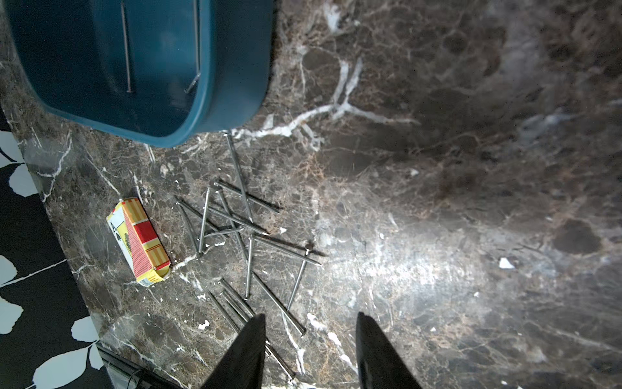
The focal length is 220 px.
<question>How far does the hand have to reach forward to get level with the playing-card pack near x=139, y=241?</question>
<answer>16 centimetres.</answer>
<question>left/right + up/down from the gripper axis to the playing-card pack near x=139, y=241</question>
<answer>21 centimetres left, 8 centimetres down.</answer>
